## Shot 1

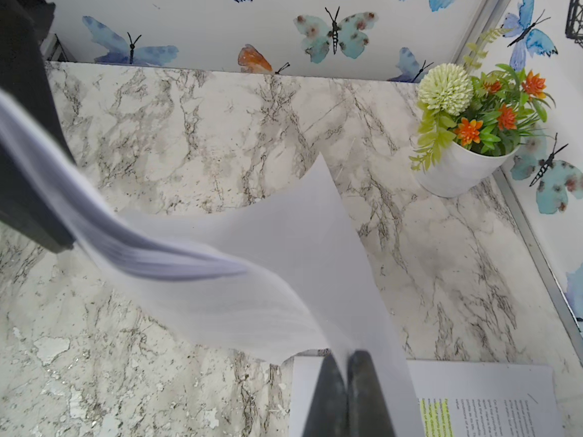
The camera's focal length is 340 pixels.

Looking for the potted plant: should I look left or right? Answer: right
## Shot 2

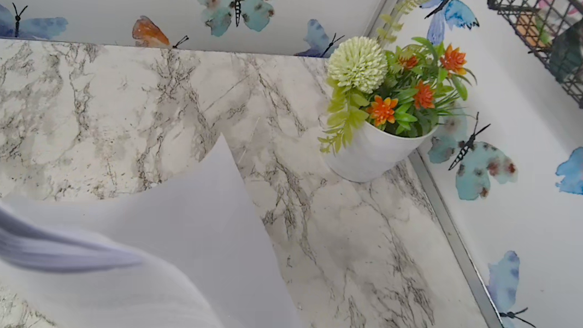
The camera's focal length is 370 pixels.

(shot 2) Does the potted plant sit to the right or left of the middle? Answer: right
